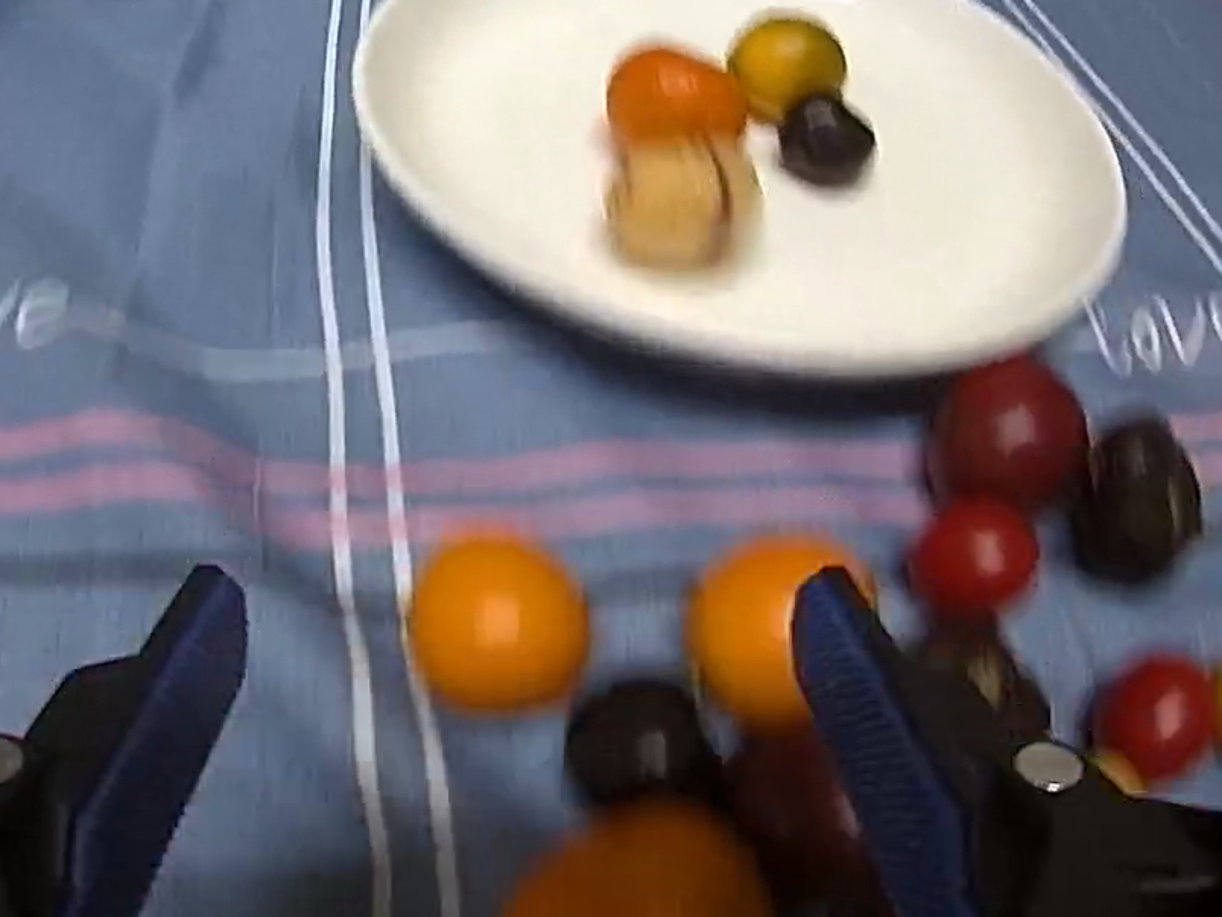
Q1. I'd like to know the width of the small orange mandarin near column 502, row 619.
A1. The small orange mandarin near column 502, row 619: about 3.4 cm.

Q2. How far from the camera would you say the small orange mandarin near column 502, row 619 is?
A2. 16.7 cm.

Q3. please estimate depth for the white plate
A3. The depth is 28.1 cm.

